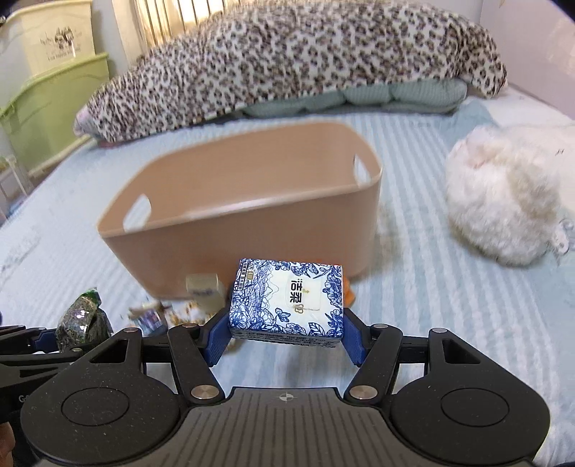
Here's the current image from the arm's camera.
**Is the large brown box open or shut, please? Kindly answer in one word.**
Open

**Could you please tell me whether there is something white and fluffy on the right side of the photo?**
Yes, there is a fluffy white object on the right side.

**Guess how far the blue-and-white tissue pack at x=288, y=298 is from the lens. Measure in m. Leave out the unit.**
0.124

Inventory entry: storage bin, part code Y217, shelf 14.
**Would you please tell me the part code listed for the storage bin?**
The part code listed for the storage bin is Y217.

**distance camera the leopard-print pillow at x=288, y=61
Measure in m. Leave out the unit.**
0.566

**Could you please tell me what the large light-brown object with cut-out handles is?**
A storage box

